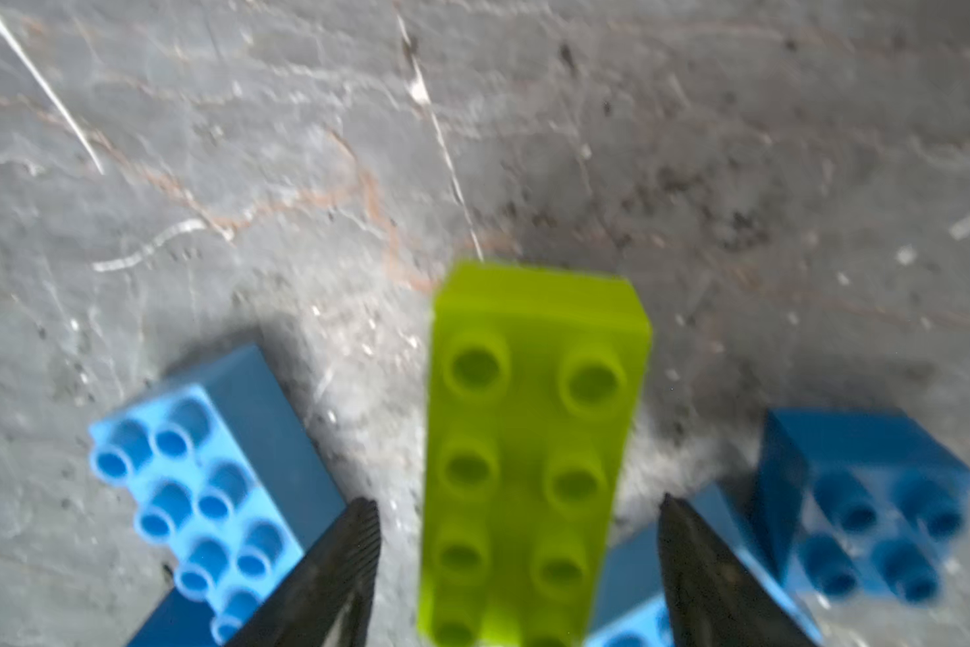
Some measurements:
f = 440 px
If the photo were flipped upside down, which of the lime-green brick located at (541, 337) or the small blue square brick located at (629, 630) would end up nearer the bottom edge?
=> The lime-green brick.
A caption banner slides in from one edge of the photo. From which edge, bottom or top, must it come to cover the small blue square brick located at (629, 630) before the lime-green brick located at (541, 337)?
=> Bottom.
